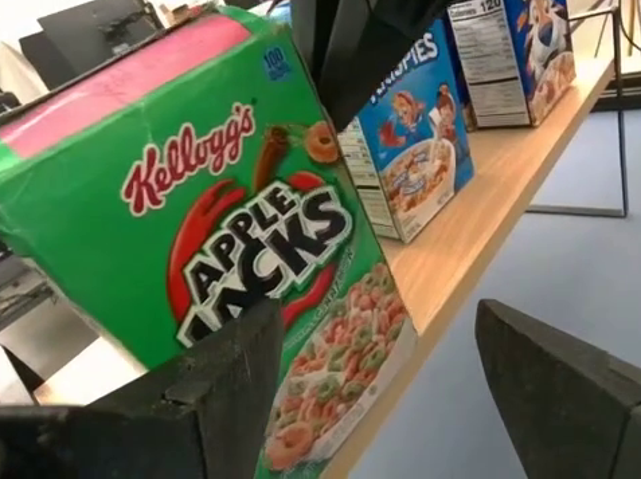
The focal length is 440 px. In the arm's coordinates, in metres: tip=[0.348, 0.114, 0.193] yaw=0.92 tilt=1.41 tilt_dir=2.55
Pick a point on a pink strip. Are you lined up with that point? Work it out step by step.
Pink strip: pixel (198, 42)
Going straight down, the gripper lands: below the picture
Gap right in the picture ~ -0.019 m
Gap up in the picture ~ 0.022 m
Picture right, in the arm's axes = (cos(yaw), sin(yaw)) = (cos(0.92), sin(0.92)) = (0.606, 0.796)
Picture up, in the arm's axes = (-sin(yaw), cos(yaw)) = (-0.796, 0.606)
Move = gap right * picture right + gap up * picture up = -0.019 * (0.606, 0.796) + 0.022 * (-0.796, 0.606) = (-0.029, -0.002) m
New position = tip + move = (0.348, 0.114) + (-0.029, -0.002) = (0.319, 0.112) m
Length of the move = sqrt((-0.029)**2 + (-0.002)**2) = 0.029 m
Lined up (within 0.02 m)? 0.029 >= 0.02, so no
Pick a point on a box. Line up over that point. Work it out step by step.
Box: pixel (512, 28)
Going straight down, the gripper lands: below the picture
Gap right in the picture ~ 0.099 m
Gap up in the picture ~ 0.181 m
Picture right, in the arm's axes = (cos(yaw), sin(yaw)) = (cos(0.92), sin(0.92)) = (0.606, 0.796)
Picture up, in the arm's axes = (-sin(yaw), cos(yaw)) = (-0.796, 0.606)
Move = gap right * picture right + gap up * picture up = 0.099 * (0.606, 0.796) + 0.181 * (-0.796, 0.606) = (-0.084, 0.188) m
New position = tip + move = (0.348, 0.114) + (-0.084, 0.188) = (0.264, 0.302) m
Length of the move = sqrt((-0.084)**2 + 0.188**2) = 0.206 m
Lined up to begin with (within 0.02 m)? 0.206 >= 0.02, so no
